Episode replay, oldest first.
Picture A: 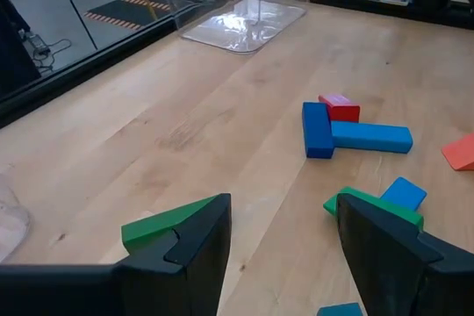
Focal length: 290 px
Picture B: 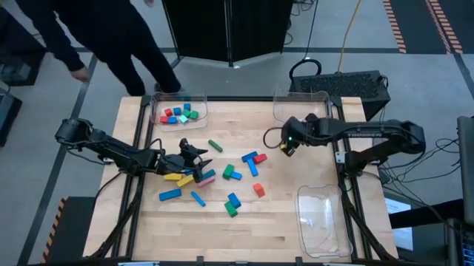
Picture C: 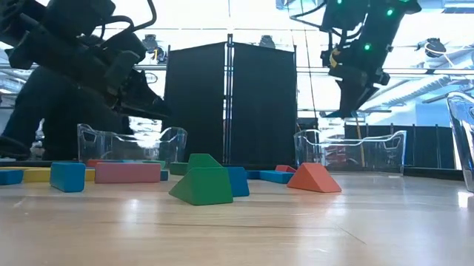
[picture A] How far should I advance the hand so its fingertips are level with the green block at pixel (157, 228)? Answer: around 0.068 meters
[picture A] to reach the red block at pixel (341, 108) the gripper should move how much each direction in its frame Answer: right: 0.076 meters, then up: 0.007 meters, then forward: 0.191 meters
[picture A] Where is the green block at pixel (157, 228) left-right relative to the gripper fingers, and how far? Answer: left: 0.076 meters
